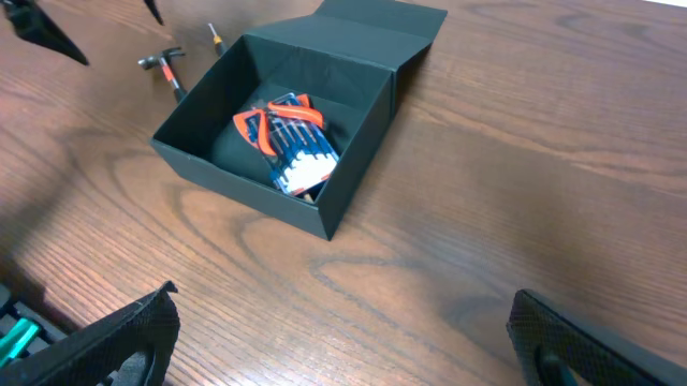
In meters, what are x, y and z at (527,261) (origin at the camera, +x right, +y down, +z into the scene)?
(0.183, 0.068, 0.339)

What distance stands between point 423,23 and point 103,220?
513mm

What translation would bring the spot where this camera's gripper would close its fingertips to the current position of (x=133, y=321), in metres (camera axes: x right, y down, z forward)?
(-0.045, -0.006, -0.019)

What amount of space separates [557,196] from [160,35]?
62.2 centimetres

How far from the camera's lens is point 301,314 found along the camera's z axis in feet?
1.084

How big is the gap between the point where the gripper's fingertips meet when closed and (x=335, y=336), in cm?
24.5

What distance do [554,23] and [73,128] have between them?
706mm

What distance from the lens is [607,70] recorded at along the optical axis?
457mm

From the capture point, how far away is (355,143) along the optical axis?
0.337 m

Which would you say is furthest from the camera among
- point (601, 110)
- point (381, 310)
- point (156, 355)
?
point (601, 110)

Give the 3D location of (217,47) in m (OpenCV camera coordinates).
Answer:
(-0.185, -0.217, 0.522)

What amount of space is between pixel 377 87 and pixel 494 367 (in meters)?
0.303

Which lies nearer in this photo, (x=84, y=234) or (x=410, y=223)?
(x=410, y=223)

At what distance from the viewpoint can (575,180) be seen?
1.241 feet

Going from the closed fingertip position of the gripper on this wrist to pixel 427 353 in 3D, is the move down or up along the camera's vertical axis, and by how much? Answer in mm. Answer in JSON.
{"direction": "down", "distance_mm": 108}

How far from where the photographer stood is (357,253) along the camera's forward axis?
35.7cm

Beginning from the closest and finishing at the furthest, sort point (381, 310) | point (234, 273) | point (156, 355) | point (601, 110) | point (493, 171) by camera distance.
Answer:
point (156, 355)
point (381, 310)
point (234, 273)
point (493, 171)
point (601, 110)

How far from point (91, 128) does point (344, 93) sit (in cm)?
35.0

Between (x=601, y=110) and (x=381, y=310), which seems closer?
(x=381, y=310)

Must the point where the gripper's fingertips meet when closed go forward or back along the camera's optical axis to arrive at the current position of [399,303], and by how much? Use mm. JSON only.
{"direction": "forward", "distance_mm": 234}

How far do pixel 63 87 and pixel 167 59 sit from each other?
0.163 metres

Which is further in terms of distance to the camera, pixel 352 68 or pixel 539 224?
pixel 352 68

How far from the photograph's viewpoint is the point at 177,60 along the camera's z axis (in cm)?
53.1

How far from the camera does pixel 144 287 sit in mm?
355

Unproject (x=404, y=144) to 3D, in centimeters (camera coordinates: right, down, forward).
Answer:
(7.7, -5.7, 42.0)

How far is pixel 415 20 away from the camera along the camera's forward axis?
1.757 feet

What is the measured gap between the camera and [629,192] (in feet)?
1.203
